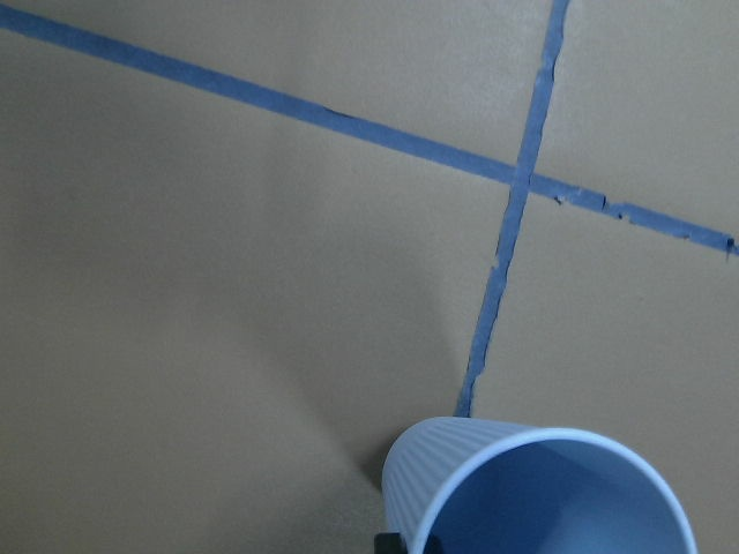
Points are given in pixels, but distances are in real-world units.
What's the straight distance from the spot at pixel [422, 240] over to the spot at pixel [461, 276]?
0.026 metres
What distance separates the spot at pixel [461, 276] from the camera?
0.263 metres
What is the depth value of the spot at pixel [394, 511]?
0.205 metres
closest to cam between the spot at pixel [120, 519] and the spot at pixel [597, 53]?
the spot at pixel [120, 519]
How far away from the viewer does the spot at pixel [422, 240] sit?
0.259 metres
